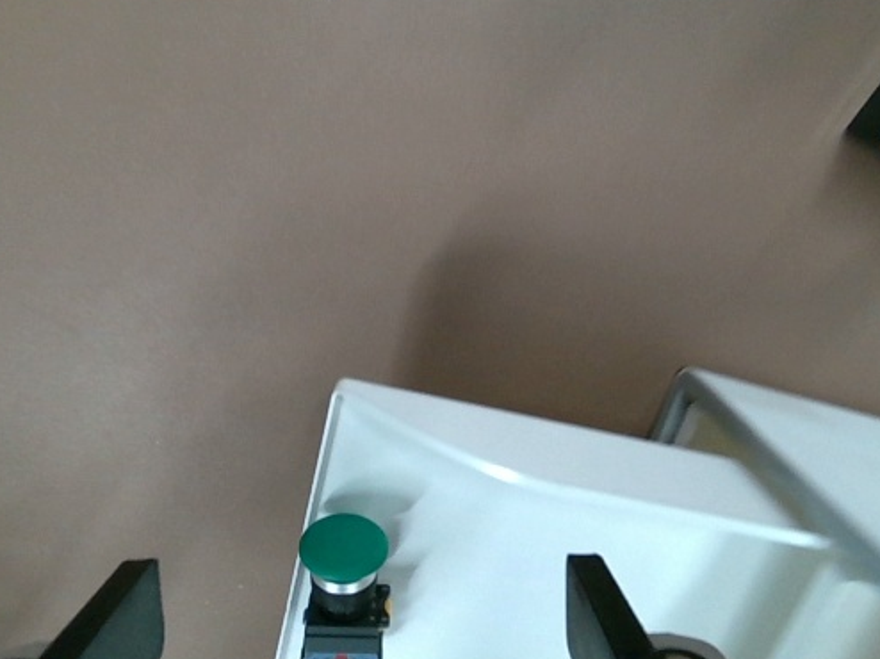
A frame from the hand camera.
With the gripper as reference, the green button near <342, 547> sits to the left.
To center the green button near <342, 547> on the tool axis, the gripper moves 1 cm to the left and 5 cm down.
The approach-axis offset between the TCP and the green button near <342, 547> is 11 cm.
